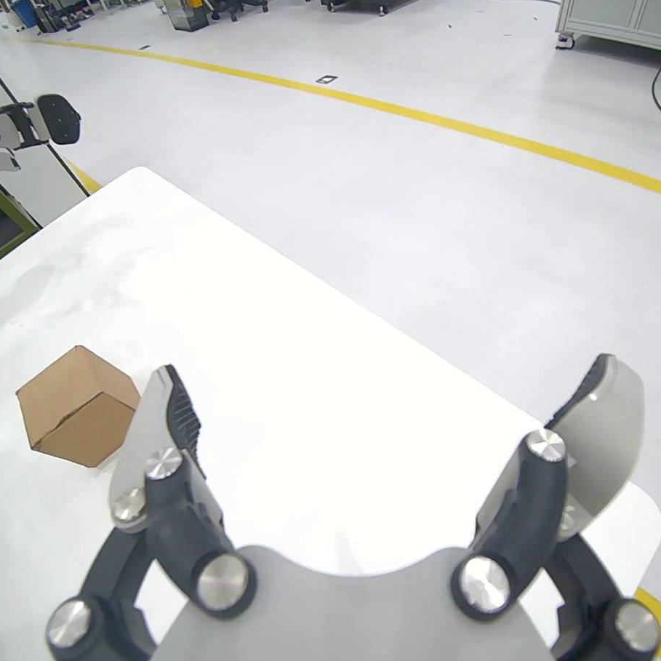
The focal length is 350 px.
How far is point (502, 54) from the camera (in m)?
2.205
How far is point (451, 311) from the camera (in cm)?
115.0
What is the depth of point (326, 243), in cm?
138.5
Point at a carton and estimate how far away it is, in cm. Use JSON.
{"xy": [75, 409], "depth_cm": 32.0}
